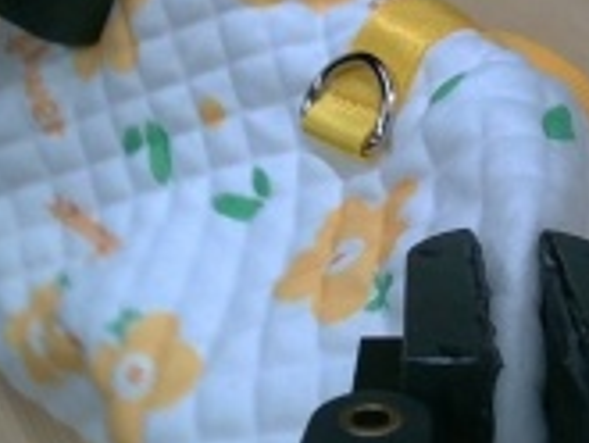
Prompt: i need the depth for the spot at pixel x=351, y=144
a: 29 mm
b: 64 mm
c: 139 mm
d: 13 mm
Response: c: 139 mm

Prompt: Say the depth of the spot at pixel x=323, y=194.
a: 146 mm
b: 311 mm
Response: a: 146 mm

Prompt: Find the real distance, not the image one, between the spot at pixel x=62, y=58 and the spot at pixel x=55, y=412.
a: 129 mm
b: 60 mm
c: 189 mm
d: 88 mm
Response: d: 88 mm

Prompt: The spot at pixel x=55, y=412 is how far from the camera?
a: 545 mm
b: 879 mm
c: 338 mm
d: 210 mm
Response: d: 210 mm

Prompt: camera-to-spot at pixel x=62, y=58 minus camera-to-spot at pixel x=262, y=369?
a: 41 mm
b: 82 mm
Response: b: 82 mm

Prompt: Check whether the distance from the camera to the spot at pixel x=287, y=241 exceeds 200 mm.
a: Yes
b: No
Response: b: No

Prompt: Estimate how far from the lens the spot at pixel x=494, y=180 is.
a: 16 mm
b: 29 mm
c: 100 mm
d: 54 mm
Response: c: 100 mm

